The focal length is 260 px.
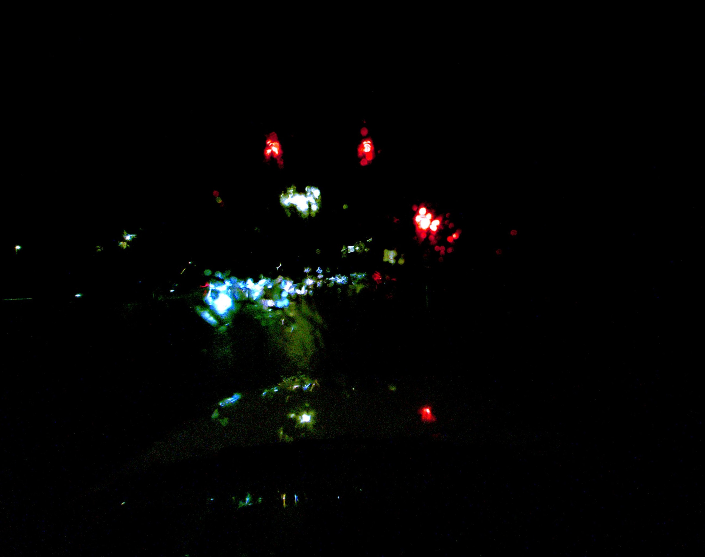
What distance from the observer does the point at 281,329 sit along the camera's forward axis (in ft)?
25.5

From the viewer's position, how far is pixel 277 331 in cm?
758

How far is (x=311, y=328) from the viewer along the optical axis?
7883 millimetres

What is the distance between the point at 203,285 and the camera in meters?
35.7

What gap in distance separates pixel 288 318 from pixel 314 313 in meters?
1.64

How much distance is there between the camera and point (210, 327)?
27.2ft

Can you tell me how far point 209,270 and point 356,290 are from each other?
42883 mm

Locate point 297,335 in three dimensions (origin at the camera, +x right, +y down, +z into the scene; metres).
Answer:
(-1.64, 1.57, 7.20)

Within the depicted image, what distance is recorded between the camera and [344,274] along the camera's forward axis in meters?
70.8

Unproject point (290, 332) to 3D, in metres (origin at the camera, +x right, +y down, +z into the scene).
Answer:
(-1.91, 1.56, 7.57)

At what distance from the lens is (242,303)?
745 inches

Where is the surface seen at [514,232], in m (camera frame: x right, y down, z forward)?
(3.07, -0.85, 5.17)

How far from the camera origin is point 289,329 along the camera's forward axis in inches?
316

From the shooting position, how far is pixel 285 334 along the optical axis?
7155mm
